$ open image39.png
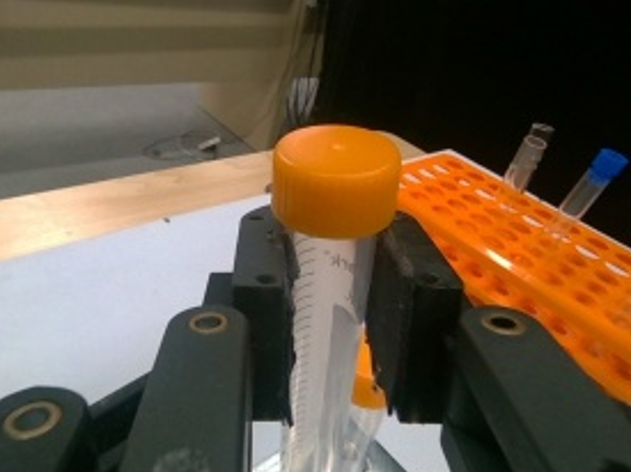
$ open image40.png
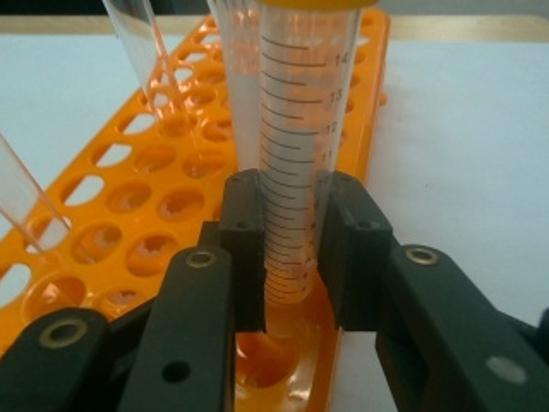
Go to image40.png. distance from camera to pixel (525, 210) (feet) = 0.6
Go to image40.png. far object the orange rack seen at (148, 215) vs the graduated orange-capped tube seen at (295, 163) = orange rack
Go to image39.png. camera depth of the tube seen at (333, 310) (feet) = 0.3
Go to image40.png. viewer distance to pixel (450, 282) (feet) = 0.2
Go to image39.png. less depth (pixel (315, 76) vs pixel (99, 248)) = pixel (99, 248)
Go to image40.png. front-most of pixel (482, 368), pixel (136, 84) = pixel (482, 368)
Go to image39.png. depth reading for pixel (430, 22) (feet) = 4.2
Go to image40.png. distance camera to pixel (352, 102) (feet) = 0.6
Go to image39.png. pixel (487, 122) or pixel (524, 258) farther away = pixel (487, 122)
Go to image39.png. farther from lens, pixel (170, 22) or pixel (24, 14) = pixel (170, 22)
